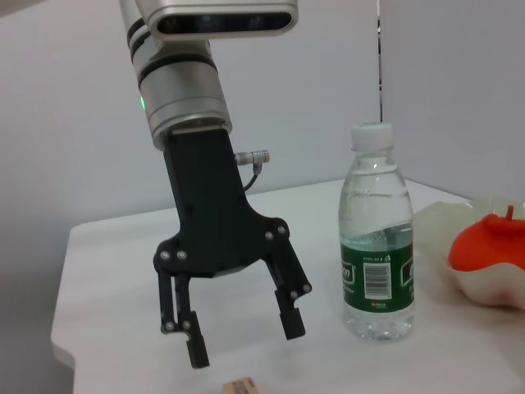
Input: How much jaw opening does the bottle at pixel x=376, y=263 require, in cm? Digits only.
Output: 5.8
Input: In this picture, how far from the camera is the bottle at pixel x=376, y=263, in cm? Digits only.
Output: 39.6
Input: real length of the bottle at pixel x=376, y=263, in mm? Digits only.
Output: 177
